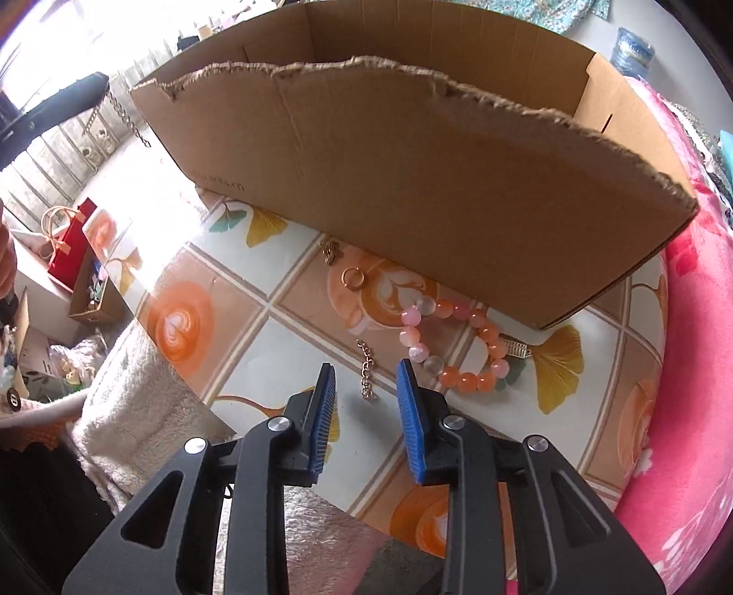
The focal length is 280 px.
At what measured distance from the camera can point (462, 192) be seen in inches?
3.40

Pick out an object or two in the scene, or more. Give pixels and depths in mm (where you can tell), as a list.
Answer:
- gold ring [352,278]
- white towel [133,412]
- pink-orange bead bracelet [458,343]
- thin chain [366,373]
- small charm [330,251]: 165 mm
- box [412,182]: 94 mm

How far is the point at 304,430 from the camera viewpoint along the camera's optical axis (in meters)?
0.075

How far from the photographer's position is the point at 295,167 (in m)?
0.120

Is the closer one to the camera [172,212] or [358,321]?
[358,321]

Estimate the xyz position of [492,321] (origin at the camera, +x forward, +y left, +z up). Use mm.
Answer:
(140, -69, -10)

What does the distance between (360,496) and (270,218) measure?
177 millimetres

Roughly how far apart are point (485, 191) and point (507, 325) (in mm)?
87

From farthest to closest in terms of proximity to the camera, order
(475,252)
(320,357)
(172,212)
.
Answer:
(172,212)
(320,357)
(475,252)

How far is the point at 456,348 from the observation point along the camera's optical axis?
0.451 ft

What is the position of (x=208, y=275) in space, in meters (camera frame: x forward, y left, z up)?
(0.168, 0.104, 0.018)

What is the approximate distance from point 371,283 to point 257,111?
4.16 inches

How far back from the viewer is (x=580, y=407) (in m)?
0.114

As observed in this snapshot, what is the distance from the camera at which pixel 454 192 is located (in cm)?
8.8

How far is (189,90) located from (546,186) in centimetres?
15.6

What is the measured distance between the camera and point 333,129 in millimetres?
87

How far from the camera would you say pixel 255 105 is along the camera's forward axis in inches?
3.45

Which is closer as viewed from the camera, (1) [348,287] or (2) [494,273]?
(2) [494,273]
